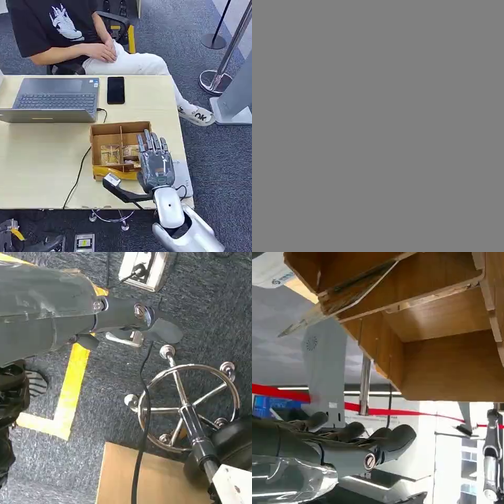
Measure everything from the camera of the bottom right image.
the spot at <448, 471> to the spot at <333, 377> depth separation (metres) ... 4.45
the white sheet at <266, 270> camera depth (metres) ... 0.21
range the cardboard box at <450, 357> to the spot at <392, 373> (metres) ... 0.05
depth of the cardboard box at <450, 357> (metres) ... 0.22
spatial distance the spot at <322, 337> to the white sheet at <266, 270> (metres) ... 1.07
